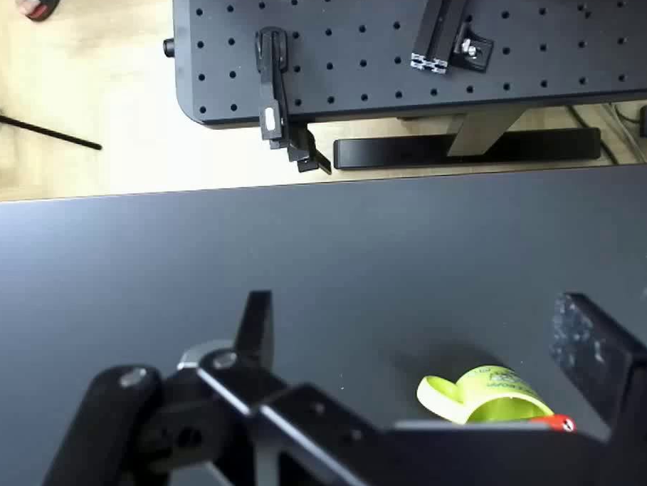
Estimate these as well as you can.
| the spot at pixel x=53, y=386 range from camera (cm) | 59.8 |
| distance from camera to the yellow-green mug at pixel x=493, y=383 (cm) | 46.6 |
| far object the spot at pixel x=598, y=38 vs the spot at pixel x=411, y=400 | spot at pixel x=411, y=400 |
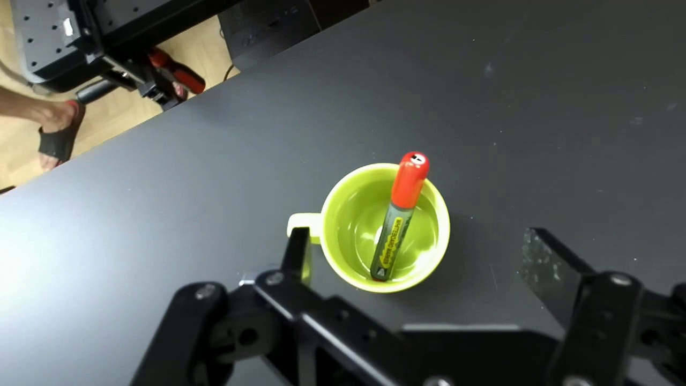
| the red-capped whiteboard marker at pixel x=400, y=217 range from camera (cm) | 27.1 |
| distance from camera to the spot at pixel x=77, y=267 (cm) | 41.8 |
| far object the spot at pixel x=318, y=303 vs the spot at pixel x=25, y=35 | spot at pixel x=25, y=35 |
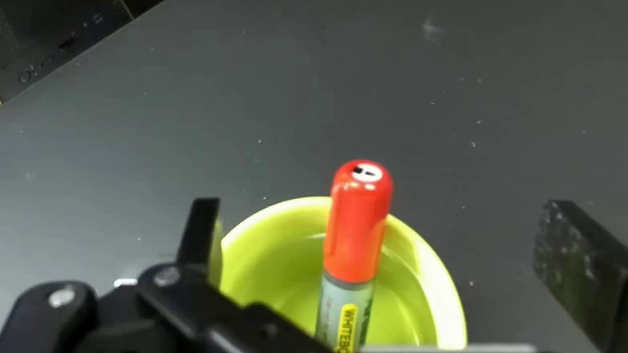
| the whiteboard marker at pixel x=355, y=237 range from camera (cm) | 18.1 |
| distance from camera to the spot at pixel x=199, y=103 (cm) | 32.9 |
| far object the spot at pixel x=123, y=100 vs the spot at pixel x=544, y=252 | spot at pixel x=123, y=100 |
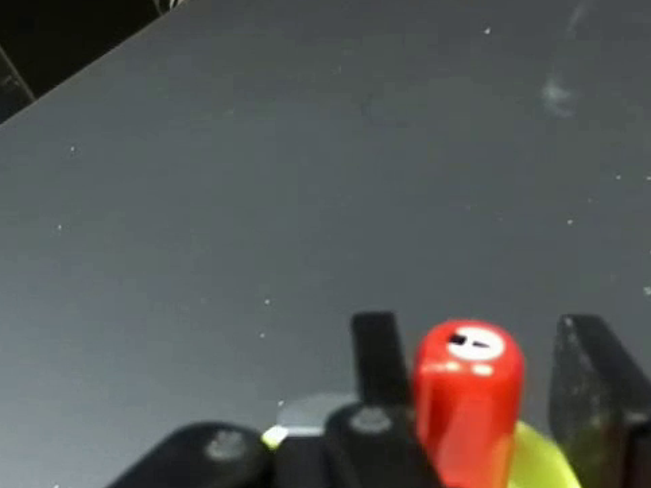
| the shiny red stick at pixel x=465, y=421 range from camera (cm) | 15.5 |
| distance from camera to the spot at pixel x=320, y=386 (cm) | 28.5 |
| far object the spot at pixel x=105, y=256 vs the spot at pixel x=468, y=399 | spot at pixel x=105, y=256 |
